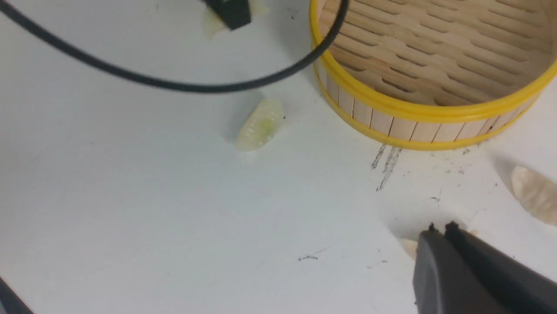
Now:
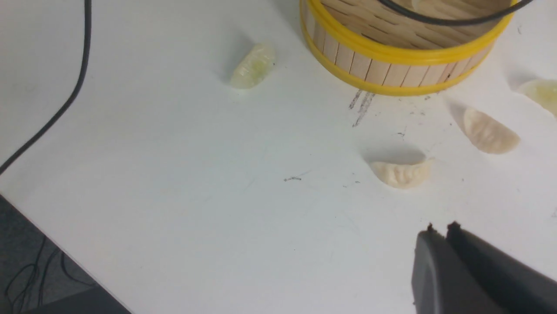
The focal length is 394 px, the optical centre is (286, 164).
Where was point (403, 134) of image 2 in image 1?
[437, 199]
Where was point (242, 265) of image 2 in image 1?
out of view
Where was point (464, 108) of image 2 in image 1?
[512, 164]
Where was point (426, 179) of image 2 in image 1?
hidden
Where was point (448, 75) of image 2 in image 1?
[490, 127]
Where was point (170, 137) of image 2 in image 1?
[172, 210]
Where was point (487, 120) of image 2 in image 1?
[542, 182]
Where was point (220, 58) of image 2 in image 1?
[225, 114]
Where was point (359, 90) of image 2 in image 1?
[383, 144]
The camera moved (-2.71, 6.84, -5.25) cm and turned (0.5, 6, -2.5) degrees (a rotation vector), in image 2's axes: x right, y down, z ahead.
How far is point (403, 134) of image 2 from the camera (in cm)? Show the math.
Same point in image 1: (437, 199)
Lens distortion: small
Without the rotation = (437, 199) rotated by (-0.5, -6, 2.5) degrees = (390, 207)
Parallax in y = 207 - 134 = 73 px
Pixels from centre = 207 - 164 = 43 px
Depth = (focal length · move down - pixels from centre · move ahead) / parallax = (394 · 6.84 - 43 · (-5.25)) / 73 = (2694.96 - (-225.75)) / 73 = 2920.71 / 73 = 40.0 cm
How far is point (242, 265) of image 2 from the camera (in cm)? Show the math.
Same point in image 1: out of view, so can't triangulate
Depth ≈ 35.8 cm
